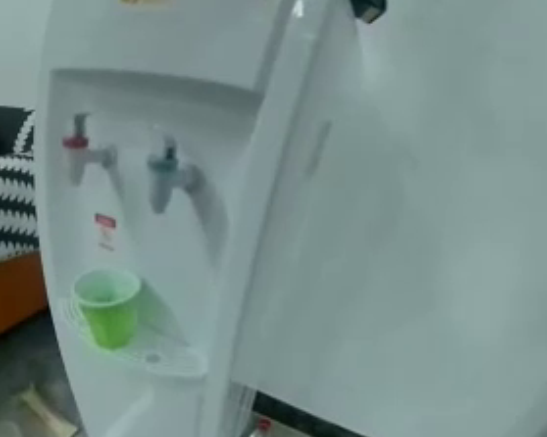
(1) Guess how far the green cup at (106, 306) is from the lens. Report lengths in centimeters.
Solution: About 27.5 cm.
(2) How far back is the spot at pixel (514, 338) relative to the spot at pixel (110, 306), as seen by the camera? Report lengths in centimeters.
Solution: Roughly 16.5 cm farther from the camera.
(3) What distance is there between the spot at pixel (351, 428) and the green cup at (106, 306)? Report lengths in centimeters.
Solution: About 67.4 cm.
(4) So how far is the spot at pixel (189, 400) from the spot at pixel (106, 177)? Report lengths in centimeters.
Solution: Somewhere around 28.6 cm.
(5) 14 cm — is the spot at pixel (189, 400) closer than that to the camera?
Solution: No
(6) am i right that the spot at pixel (304, 234) is further from camera than the spot at pixel (106, 177)
Solution: Yes
(7) What distance separates the spot at pixel (122, 187) from the camera? Report lengths in centimeters.
Solution: 32.4 cm.
(8) How far is the spot at pixel (351, 428) from me, looking through this camera? Report lengths in centimeters.
Solution: I'd say 60.8 cm.
